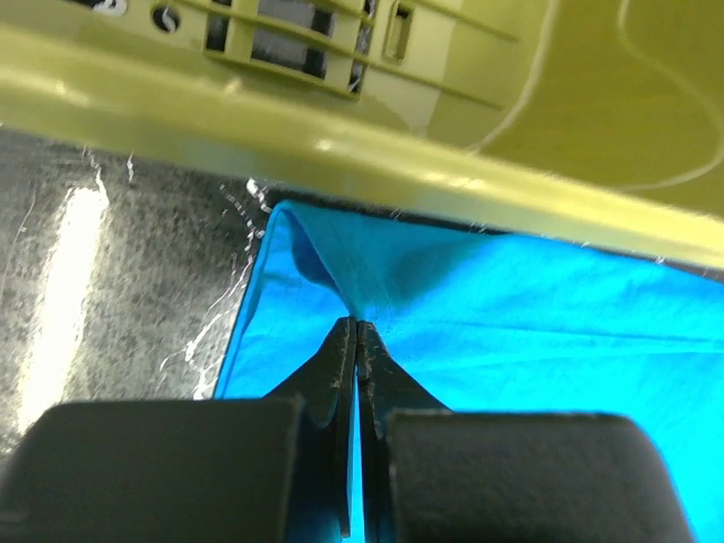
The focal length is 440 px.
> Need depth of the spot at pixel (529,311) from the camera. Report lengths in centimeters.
25.4
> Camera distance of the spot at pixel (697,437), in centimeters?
37.3
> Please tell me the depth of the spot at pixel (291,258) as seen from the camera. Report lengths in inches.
8.5
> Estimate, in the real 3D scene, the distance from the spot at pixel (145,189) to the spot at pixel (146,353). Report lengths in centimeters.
7.7
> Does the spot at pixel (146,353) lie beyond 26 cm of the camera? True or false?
false
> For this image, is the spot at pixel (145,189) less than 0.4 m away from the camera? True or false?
true
